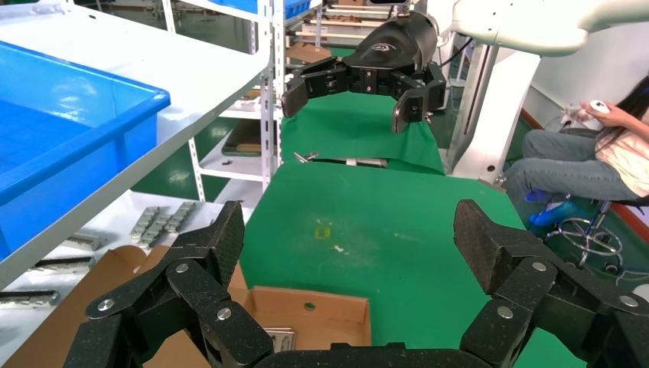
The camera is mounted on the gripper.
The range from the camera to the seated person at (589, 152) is 1649 millimeters.
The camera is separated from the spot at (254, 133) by 1953 millimeters.
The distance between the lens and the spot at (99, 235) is 780 millimeters.
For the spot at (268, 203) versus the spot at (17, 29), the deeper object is the spot at (268, 203).
